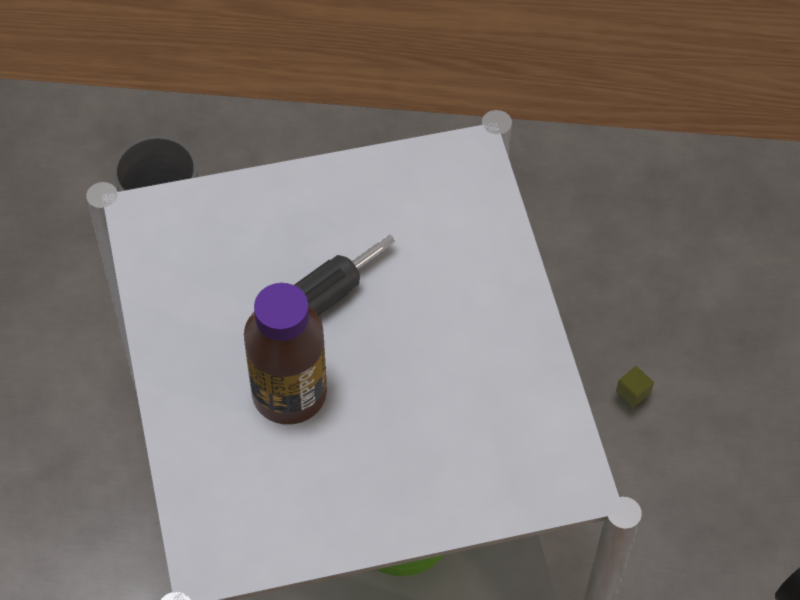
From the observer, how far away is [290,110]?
4.987 feet

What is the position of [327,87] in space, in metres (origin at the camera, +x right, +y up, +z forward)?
(-0.108, 0.315, 2.611)

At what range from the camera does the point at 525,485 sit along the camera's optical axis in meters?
1.028

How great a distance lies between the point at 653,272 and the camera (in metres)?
1.437

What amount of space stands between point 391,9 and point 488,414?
1.717 metres

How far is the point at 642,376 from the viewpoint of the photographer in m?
1.364

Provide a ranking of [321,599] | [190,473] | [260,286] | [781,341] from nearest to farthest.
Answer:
[190,473] < [260,286] < [321,599] < [781,341]

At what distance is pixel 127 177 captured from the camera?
1383 millimetres

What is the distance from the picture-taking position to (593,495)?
1.026 metres

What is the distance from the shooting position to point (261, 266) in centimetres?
110.5

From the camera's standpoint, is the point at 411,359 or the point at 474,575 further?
the point at 474,575

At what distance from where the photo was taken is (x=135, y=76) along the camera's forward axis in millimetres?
2619

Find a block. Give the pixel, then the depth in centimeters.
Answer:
[634,386], 136.0 centimeters

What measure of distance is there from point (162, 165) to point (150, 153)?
0.017 meters

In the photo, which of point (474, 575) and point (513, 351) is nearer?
point (513, 351)

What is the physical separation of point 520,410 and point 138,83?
5.480ft

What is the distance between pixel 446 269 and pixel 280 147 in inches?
16.92

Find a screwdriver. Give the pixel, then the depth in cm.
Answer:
(337, 277), 107.4 cm

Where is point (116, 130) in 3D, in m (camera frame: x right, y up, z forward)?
(-0.243, 0.145, 1.507)
